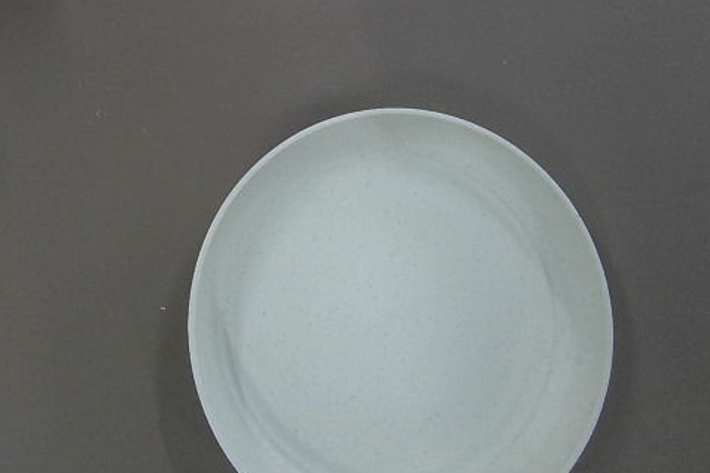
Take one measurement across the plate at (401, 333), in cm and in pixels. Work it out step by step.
Real size ≈ 20.1 cm
Edge pixels: (189, 312), (611, 312)
Size in the image = 611 - 189 = 422 px
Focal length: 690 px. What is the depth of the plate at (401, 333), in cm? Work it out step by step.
Depth = focal length × real size / size in the image = 690 × 20.1 / 422 = 32.9 cm
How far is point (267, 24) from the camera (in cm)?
36.4
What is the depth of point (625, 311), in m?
0.354
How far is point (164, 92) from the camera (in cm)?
35.1
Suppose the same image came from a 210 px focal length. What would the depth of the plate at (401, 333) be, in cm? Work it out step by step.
Depth = focal length × real size / size in the image = 210 × 20.1 / 422 = 10.0 cm
